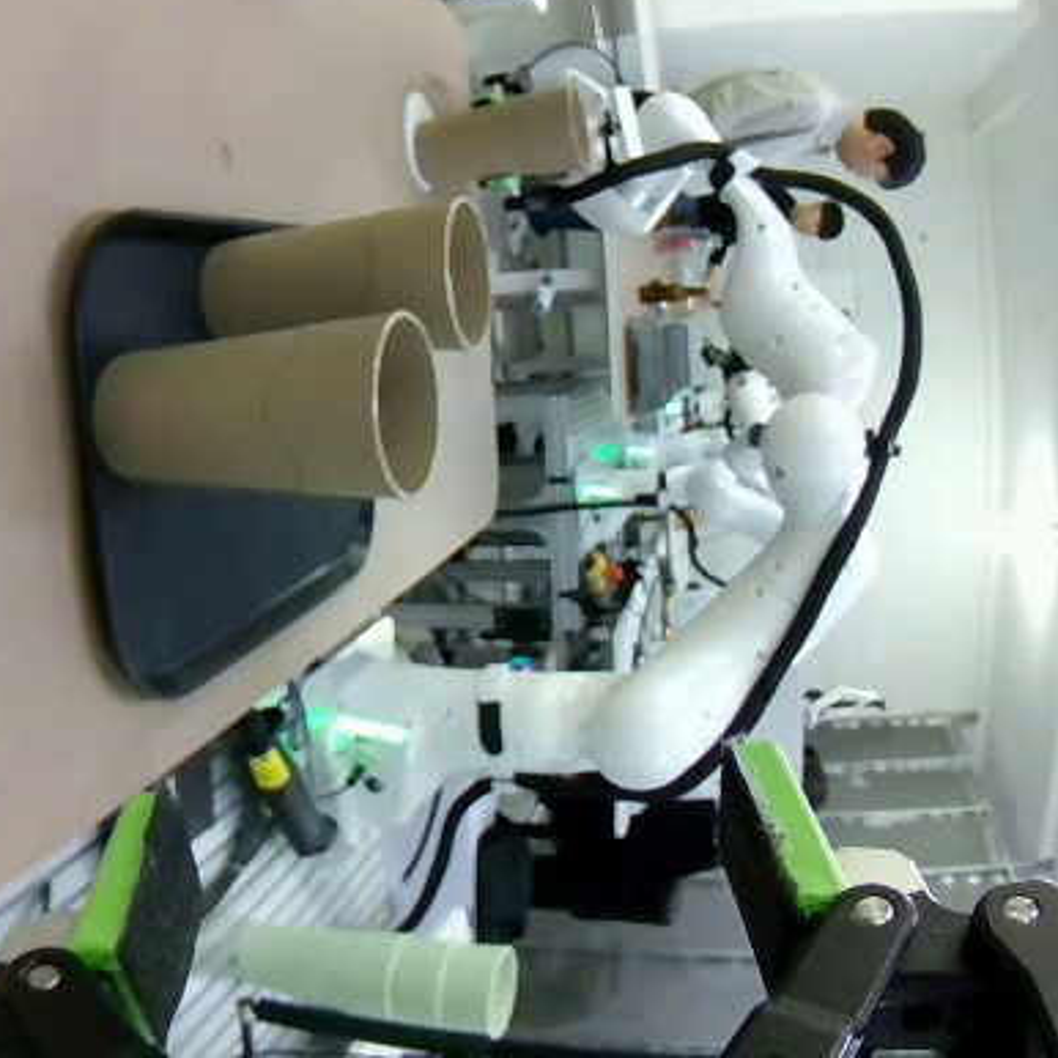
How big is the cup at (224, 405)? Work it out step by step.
Actual size ≈ 17.2 cm
Endpoints: (94, 405), (437, 405)
Apparent size = 437 - 94 = 343 px
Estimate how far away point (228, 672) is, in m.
0.61
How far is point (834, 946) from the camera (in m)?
0.09
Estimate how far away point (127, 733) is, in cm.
51.3
